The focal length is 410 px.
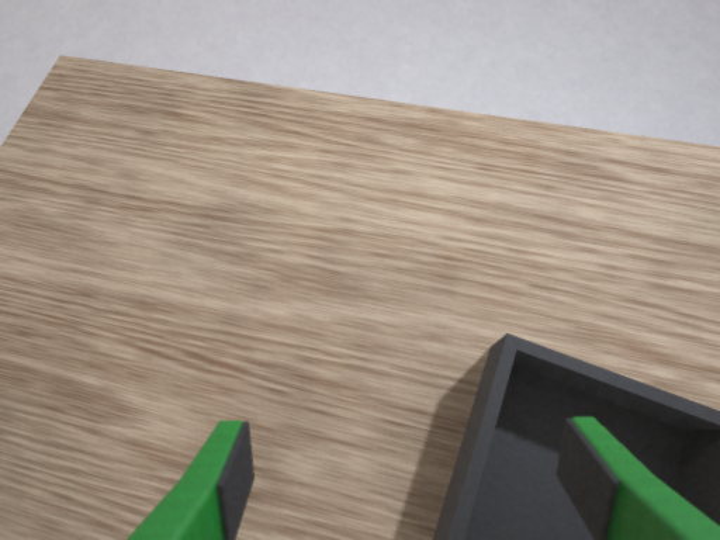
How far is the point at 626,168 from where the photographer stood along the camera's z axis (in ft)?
0.676

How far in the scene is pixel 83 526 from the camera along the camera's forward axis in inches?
6.35

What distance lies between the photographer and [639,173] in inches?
8.05

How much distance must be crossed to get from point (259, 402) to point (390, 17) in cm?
154.4

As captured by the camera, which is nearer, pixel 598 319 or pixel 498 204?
pixel 598 319

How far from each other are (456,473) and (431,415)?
0.92 inches

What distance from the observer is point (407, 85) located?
129.3cm

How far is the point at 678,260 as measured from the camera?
0.187 metres

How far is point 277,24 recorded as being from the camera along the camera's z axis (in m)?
1.425

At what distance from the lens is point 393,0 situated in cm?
143.6

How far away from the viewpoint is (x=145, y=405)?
17.7cm

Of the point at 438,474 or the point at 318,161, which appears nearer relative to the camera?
the point at 438,474

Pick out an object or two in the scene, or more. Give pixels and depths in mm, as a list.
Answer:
- tray (535, 436): 161 mm

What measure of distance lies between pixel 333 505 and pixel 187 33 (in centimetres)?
168.0

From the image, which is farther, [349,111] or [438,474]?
[349,111]

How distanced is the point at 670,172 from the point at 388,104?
0.481 feet

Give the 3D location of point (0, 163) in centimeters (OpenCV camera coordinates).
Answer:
(-20.1, -5.9, 23.0)

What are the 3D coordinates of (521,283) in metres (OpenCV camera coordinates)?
(0.073, 0.006, 0.187)
